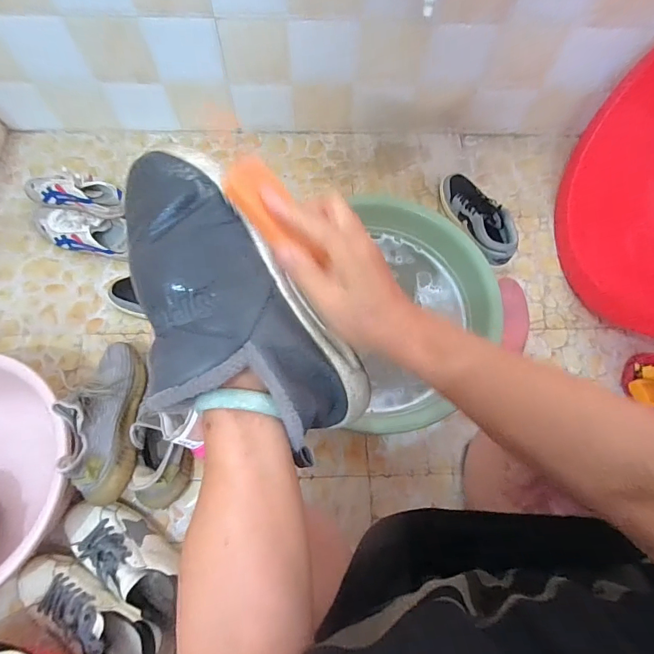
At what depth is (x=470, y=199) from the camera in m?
0.878

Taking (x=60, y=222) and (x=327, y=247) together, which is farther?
(x=60, y=222)

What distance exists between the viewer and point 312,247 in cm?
29.3

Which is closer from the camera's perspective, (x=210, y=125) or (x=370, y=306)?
(x=370, y=306)

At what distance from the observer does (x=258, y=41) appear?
813 millimetres

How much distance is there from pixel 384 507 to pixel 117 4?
42.43 inches

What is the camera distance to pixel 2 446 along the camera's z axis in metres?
0.762

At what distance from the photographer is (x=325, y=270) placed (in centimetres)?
29.4

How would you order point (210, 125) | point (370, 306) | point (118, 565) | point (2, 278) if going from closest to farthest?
point (370, 306) → point (118, 565) → point (2, 278) → point (210, 125)

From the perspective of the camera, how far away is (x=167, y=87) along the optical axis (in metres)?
0.932

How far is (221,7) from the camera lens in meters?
0.762

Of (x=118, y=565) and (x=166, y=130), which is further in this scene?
(x=166, y=130)

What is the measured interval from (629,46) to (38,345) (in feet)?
4.473

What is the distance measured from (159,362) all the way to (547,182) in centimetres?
104.3

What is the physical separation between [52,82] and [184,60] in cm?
31.6

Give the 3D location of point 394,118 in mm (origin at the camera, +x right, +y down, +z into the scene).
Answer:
(166, -514, 982)

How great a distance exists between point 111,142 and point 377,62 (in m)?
0.703

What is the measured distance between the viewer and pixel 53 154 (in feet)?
3.262

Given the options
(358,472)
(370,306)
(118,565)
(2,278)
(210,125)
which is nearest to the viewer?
(370,306)

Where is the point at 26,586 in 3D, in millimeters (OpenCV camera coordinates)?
(-482, 417, 642)

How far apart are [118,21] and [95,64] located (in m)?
0.120

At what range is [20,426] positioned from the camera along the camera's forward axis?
78.3cm

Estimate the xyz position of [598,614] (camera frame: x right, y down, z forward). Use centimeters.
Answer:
(19.9, 21.1, 29.3)
